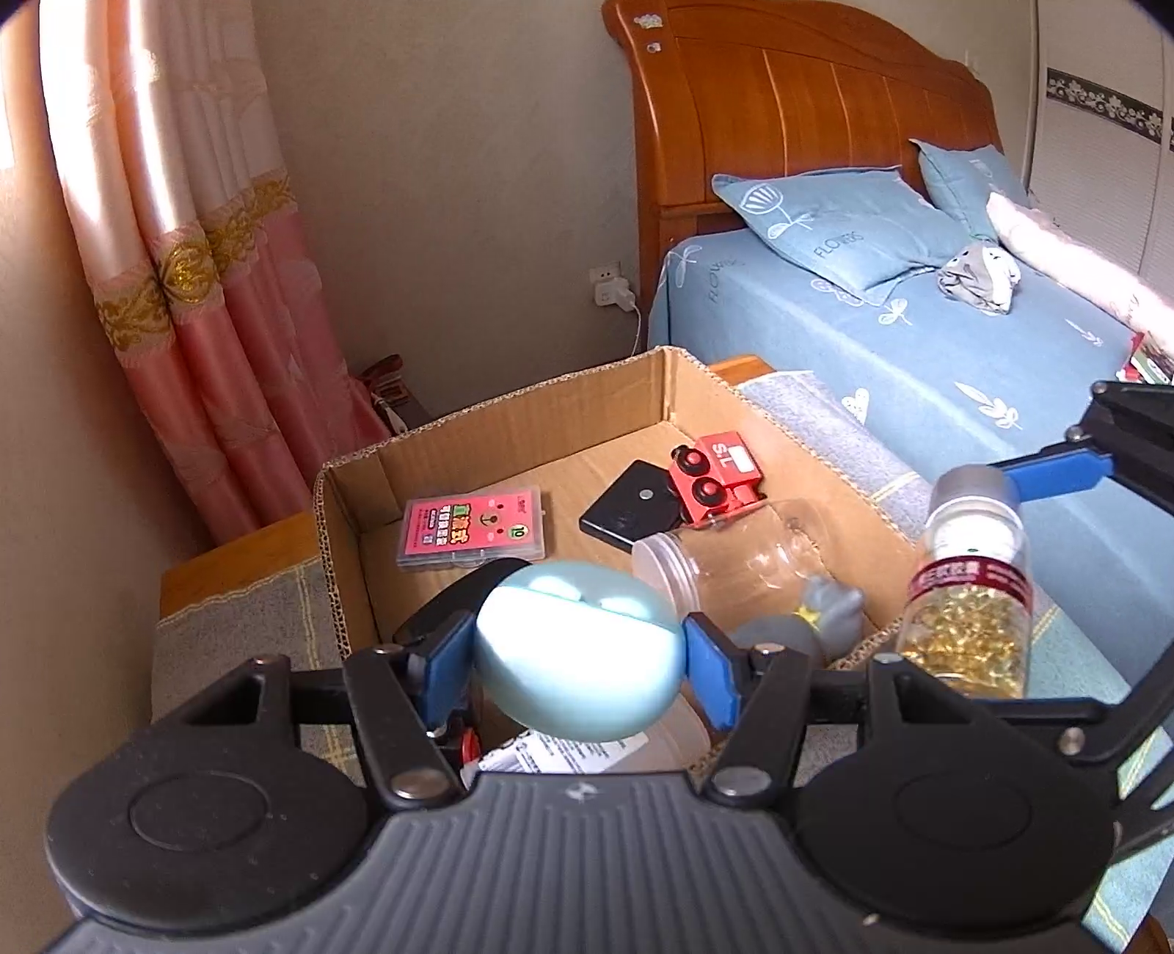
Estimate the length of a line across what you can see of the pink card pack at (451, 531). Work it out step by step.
Actual size ≈ 8.7 cm
Edges: (400, 537), (542, 523)
Apparent size = √((542 − 400)² + (537 − 523)²) = 143 px
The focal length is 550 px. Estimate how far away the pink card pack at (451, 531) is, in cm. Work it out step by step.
Distance = focal length × actual size ÷ apparent size = 550 × 8.7 ÷ 143 = 33.5 cm
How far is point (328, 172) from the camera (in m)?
0.838
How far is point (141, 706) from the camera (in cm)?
26.8
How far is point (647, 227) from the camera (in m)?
1.097
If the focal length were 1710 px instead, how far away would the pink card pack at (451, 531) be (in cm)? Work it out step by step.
Distance = focal length × actual size ÷ apparent size = 1710 × 8.7 ÷ 143 = 104.0 cm
